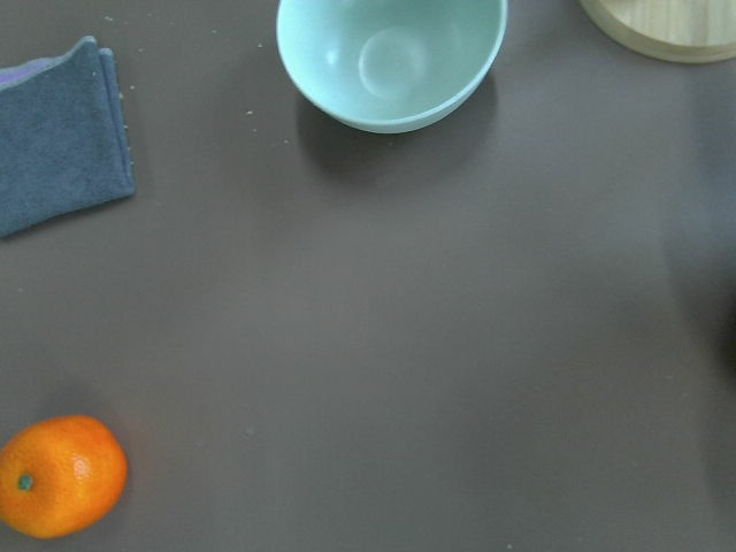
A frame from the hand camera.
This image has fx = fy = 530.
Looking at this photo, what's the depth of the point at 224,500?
about 13.6 inches

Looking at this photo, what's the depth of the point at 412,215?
about 13.7 inches

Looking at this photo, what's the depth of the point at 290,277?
about 14.0 inches

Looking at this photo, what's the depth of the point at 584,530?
about 12.0 inches

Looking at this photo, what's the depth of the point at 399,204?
about 13.8 inches

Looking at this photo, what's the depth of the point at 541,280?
about 12.9 inches

